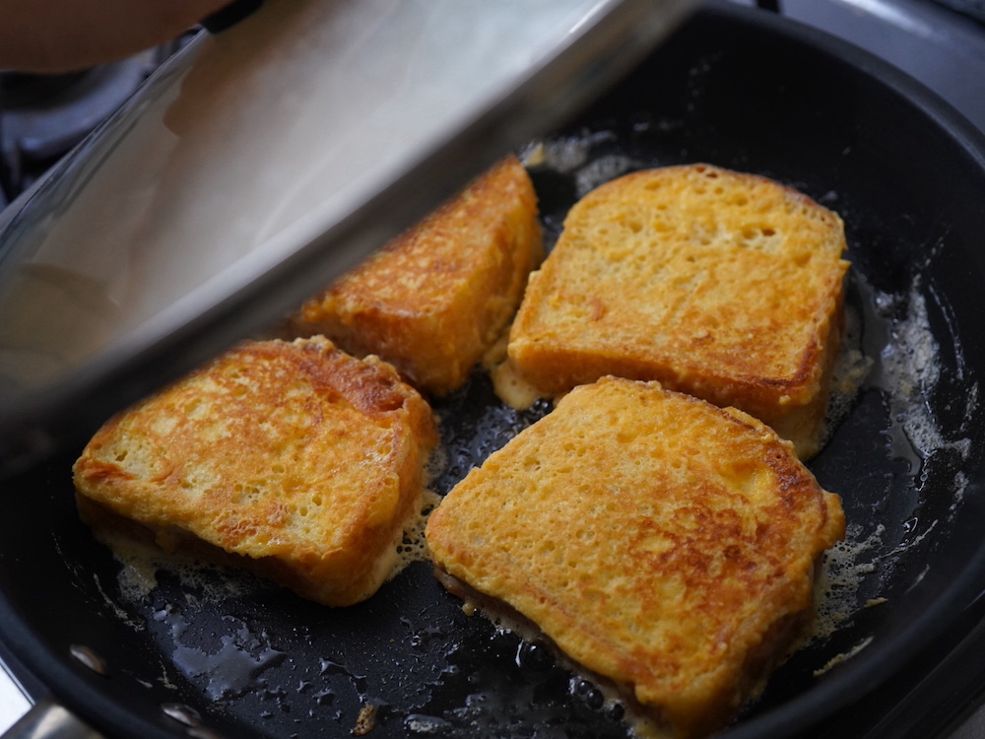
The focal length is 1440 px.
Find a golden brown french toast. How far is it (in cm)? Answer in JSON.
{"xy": [272, 467], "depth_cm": 40.3}
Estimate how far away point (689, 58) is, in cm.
49.6
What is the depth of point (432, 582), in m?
0.398
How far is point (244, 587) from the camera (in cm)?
40.0
